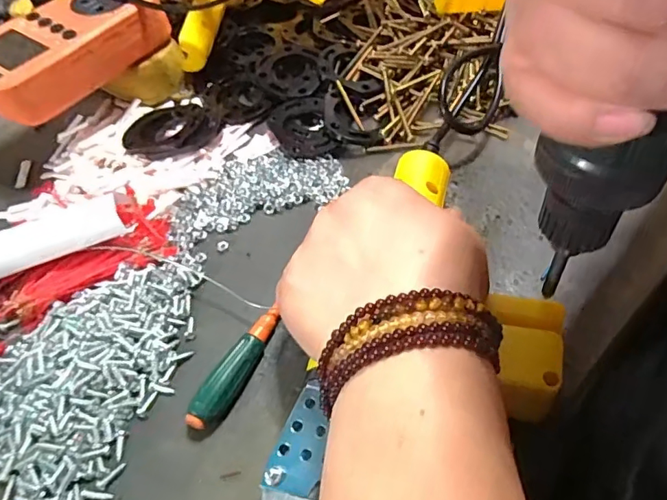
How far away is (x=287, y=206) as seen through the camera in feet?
1.119

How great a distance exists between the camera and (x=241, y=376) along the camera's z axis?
266 millimetres

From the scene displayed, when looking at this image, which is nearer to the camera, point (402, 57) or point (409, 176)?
point (409, 176)

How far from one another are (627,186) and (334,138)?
0.246 metres

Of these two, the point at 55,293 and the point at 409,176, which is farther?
the point at 55,293

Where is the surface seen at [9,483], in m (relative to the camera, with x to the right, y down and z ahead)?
(-0.149, 0.111, 0.267)

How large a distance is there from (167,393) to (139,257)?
8.8cm

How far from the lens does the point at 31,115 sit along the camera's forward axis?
1.177 ft

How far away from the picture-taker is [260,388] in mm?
272

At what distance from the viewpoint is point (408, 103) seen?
0.376 metres

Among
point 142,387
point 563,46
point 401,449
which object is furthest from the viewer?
point 142,387

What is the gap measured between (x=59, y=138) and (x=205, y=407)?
0.894ft

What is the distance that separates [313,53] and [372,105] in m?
0.073

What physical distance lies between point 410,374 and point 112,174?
0.293 metres

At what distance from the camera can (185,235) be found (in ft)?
1.105

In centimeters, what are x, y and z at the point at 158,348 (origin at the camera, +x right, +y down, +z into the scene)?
(-9.1, 5.3, 29.0)

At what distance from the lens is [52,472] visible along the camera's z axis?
0.262 m

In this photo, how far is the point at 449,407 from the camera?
0.471 feet

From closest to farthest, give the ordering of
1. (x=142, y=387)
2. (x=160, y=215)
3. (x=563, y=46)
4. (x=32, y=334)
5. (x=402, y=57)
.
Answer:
1. (x=563, y=46)
2. (x=142, y=387)
3. (x=32, y=334)
4. (x=160, y=215)
5. (x=402, y=57)

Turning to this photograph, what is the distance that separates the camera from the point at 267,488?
216 millimetres

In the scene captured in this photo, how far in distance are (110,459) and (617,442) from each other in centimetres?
25.1

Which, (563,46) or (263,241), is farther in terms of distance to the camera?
(263,241)

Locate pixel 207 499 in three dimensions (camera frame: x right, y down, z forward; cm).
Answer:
(-5.6, 11.7, 24.5)
